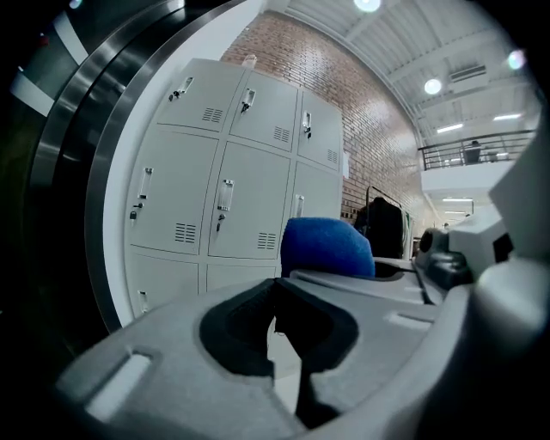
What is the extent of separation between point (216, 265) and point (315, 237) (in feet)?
1.37

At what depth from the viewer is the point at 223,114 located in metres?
0.41

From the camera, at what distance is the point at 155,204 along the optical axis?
340 mm

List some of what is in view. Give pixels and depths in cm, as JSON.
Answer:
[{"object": "cloth", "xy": [326, 248], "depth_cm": 10.1}]

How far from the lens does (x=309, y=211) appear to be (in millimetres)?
547

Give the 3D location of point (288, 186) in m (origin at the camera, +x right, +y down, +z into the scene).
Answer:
(0.052, -0.124, 0.509)

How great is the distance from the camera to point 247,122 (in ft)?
1.46

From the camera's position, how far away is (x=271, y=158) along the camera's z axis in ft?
1.58

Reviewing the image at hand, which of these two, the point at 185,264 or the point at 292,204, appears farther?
the point at 292,204

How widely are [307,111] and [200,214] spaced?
692mm

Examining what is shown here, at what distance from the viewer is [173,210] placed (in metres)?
0.36

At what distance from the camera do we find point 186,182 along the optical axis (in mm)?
378

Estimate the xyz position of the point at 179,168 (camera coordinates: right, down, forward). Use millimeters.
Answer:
(-325, -166, 365)

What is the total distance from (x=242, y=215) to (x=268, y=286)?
378 millimetres

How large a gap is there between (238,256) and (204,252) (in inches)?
4.62

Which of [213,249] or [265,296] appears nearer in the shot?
[265,296]

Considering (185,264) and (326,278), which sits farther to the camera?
(185,264)

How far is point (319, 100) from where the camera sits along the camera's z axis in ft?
1.89
